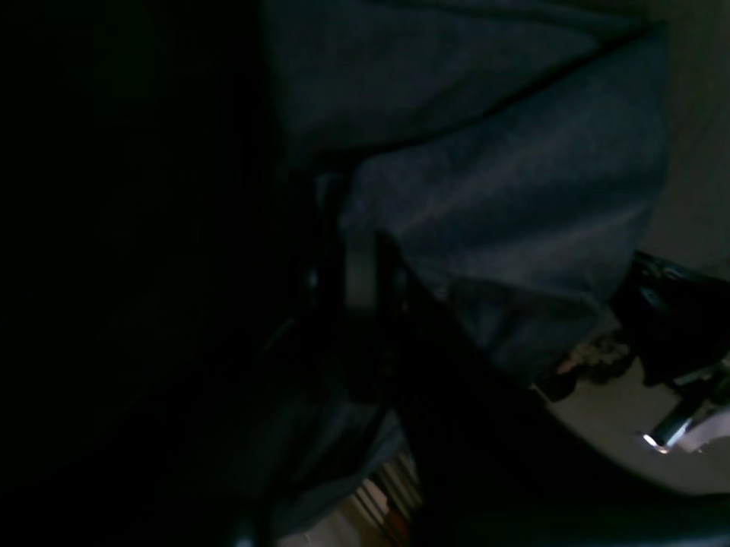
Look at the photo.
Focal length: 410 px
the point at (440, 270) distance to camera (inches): 6.5
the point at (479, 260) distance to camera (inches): 6.8
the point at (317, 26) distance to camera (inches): 4.4
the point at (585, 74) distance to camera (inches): 6.9
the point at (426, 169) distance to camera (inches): 5.8
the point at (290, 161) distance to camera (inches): 4.8
